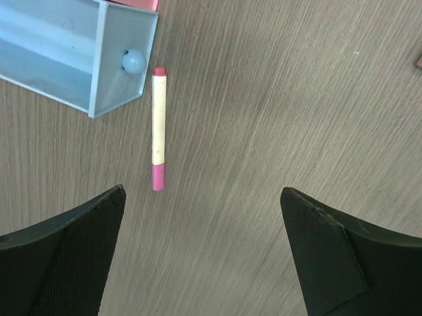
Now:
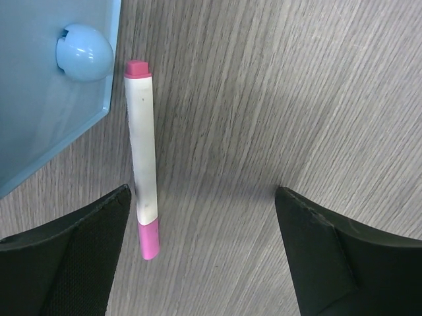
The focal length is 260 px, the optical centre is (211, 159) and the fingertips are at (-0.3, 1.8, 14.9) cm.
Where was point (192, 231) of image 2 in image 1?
[185, 175]
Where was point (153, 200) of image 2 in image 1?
[162, 149]
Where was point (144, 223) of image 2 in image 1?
[155, 163]
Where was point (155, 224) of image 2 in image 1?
[162, 167]
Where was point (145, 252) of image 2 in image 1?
[154, 184]
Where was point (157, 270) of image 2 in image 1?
[162, 204]
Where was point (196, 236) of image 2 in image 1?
[187, 179]
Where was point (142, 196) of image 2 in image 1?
[155, 143]
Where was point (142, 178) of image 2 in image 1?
[157, 130]
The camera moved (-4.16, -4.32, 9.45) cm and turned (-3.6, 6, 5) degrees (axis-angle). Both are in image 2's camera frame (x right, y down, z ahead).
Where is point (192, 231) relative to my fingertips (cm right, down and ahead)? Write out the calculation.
Match in image 1: (185, 175)
Lens distortion: small
Corrected for the turn = (185, 175) rotated by (3.6, -6, -5) degrees = (158, 162)
Disparity in y = 162 − 231 = -69 px
Pixels from centre = 162 − 159 = 3 px
Depth = (focal length × move down − pixels from centre × move ahead) ÷ disparity = (260 × (-4.32) − 3 × 9.45) ÷ (-69) = (-1123.2 − 28.35) ÷ (-69) = -1151.55 ÷ (-69) = 16.7 cm
Right of the camera = (x − centre x) × depth ÷ focal length = (192 − 211) × 16.7 ÷ 260 = -1.2 cm
Down from the camera = (y − centre y) × depth ÷ focal length = (231 − 159) × 16.7 ÷ 260 = 4.6 cm
From the fingertips = (right, down, depth) − fingertips = (-1.2, 4.6, 16.7) − (-0.3, 1.8, 14.9) = (-0.9, 2.8, 1.8) cm
Would the fingertips close on that exact spot? no
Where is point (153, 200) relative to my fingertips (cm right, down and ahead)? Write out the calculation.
Match in image 1: (162, 149)
Lens distortion: small
Corrected for the turn = (162, 149) rotated by (3.6, -6, -5) degrees = (131, 138)
Disparity in y = 138 − 200 = -62 px
Pixels from centre = 138 − 159 = -21 px
Depth = (focal length × move down − pixels from centre × move ahead) ÷ disparity = (260 × (-4.32) − (-21) × 9.45) ÷ (-62) = (-1123.2 − (-198.45)) ÷ (-62) = -924.75 ÷ (-62) = 14.9 cm
Right of the camera = (x − centre x) × depth ÷ focal length = (153 − 211) × 14.9 ÷ 260 = -3.3 cm
Down from the camera = (y − centre y) × depth ÷ focal length = (200 − 159) × 14.9 ÷ 260 = 2.3 cm
From the fingertips = (right, down, depth) − fingertips = (-3.3, 2.3, 14.9) − (-0.3, 1.8, 14.9) = (-3.0, 0.5, 0.0) cm
Would the fingertips close on that exact spot? maybe
